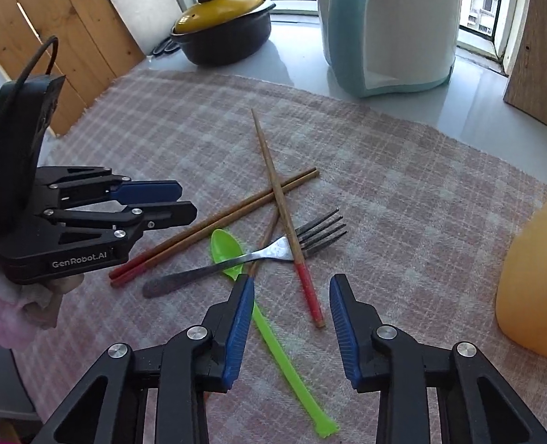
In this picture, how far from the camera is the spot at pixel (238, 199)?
24 centimetres.
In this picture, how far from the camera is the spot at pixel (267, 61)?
34 centimetres.
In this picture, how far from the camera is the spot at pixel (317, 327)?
17 centimetres.
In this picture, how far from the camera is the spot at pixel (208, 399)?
17 centimetres.
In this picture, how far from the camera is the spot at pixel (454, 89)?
25 centimetres.
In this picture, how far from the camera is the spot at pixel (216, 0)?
29 centimetres.
